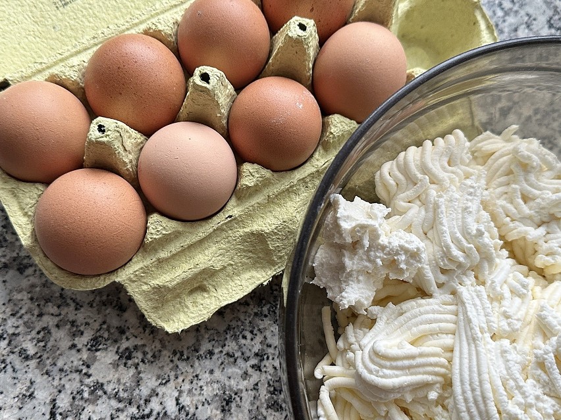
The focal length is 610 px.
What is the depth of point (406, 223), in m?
0.240
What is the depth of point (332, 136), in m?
0.269
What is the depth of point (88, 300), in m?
0.283
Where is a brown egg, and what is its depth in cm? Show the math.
Position in the image: (90, 221)
Edge pixels: (35, 221), (145, 221)
Size in pixels = 145 − 35 = 110 px
Physical size ≈ 4.5 cm
Distance = focal length × physical size / size in pixels = 610 × 4.5 / 110 = 25.0 cm
